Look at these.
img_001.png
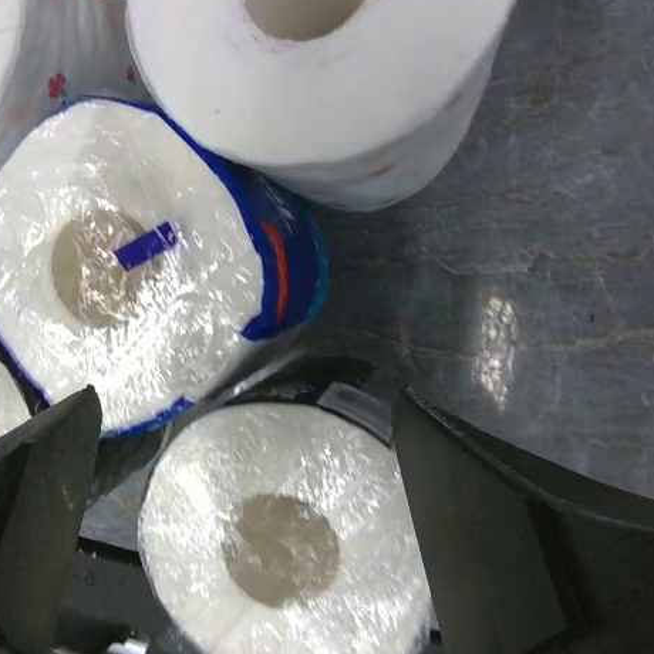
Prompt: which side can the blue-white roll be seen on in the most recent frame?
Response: Left.

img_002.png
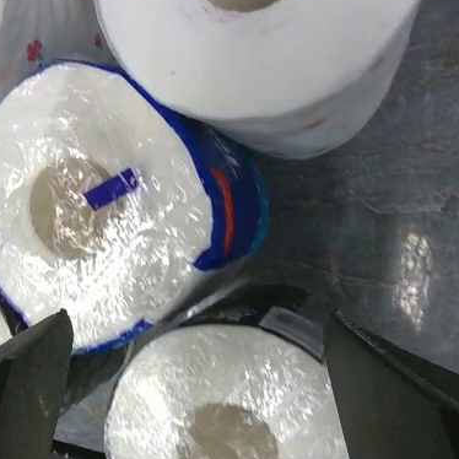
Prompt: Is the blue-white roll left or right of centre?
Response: Left.

